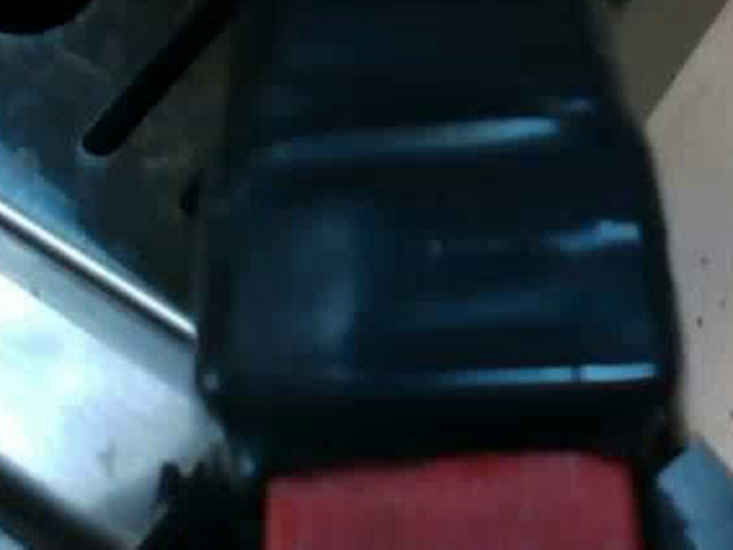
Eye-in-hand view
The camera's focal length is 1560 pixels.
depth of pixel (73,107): 7.8 in
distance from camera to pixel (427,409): 3.3 in
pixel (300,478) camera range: 3.3 in
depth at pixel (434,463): 3.3 in
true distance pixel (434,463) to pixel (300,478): 0.3 in
